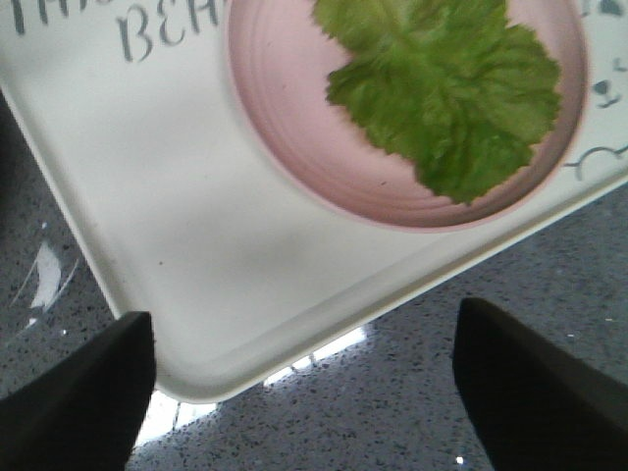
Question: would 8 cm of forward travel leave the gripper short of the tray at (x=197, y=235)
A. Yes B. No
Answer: A.

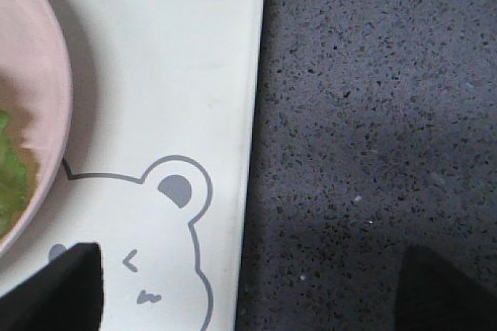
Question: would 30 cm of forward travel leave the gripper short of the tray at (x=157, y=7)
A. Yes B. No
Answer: B.

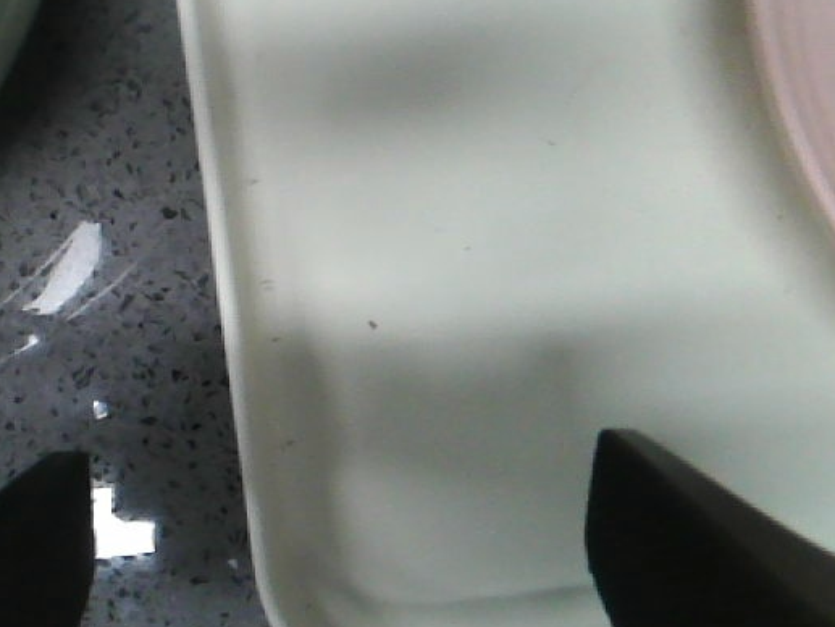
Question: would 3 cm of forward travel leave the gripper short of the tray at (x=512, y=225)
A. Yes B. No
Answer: A.

